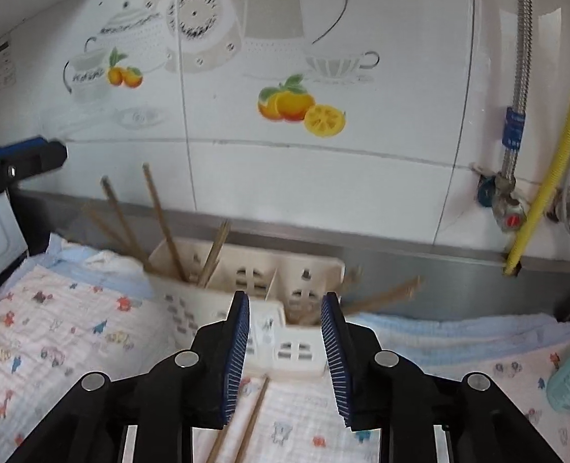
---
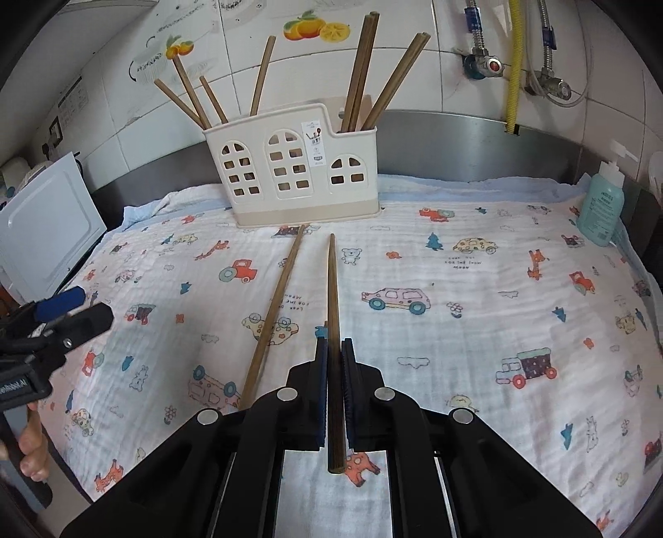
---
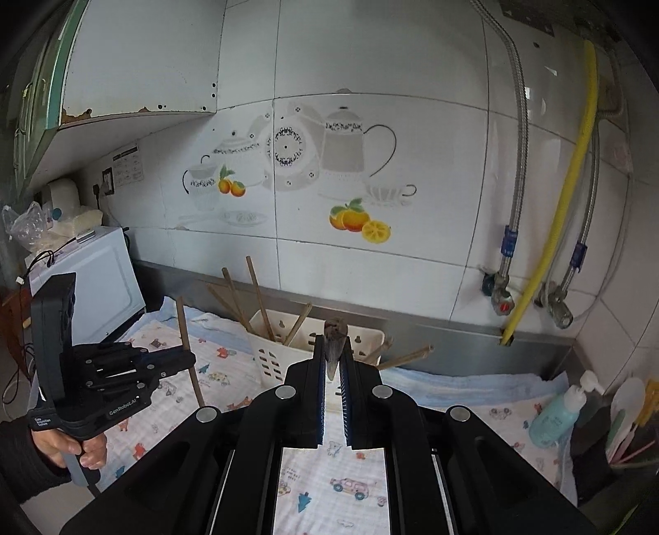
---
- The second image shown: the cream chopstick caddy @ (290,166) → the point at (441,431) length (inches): 10.6
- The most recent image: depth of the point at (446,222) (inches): 13.7
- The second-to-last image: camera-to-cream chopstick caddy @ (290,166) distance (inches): 10.0
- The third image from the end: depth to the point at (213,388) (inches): 2.9
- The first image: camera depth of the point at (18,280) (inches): 17.4
